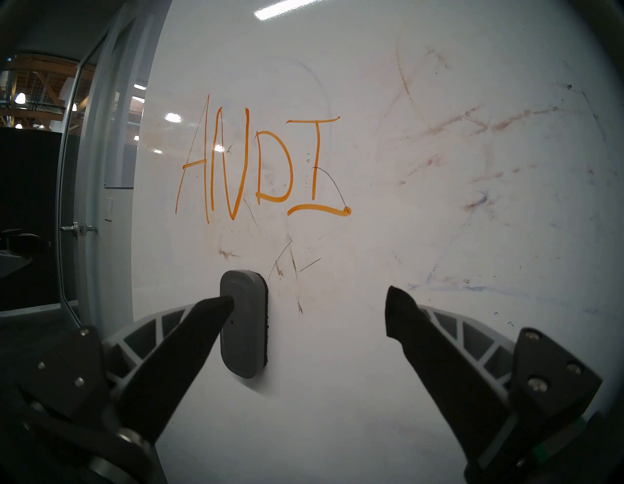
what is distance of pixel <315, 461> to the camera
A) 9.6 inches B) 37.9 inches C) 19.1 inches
A) 9.6 inches
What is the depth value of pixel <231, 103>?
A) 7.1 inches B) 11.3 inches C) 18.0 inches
B) 11.3 inches
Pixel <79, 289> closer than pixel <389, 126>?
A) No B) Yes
A) No
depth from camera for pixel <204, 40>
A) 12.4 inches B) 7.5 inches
A) 12.4 inches
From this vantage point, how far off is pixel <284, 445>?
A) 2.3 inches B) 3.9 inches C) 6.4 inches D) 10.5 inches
D) 10.5 inches
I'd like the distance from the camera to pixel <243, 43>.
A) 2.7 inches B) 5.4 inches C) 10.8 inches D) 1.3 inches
C) 10.8 inches
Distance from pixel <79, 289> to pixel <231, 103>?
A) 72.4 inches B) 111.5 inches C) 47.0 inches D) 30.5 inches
A) 72.4 inches
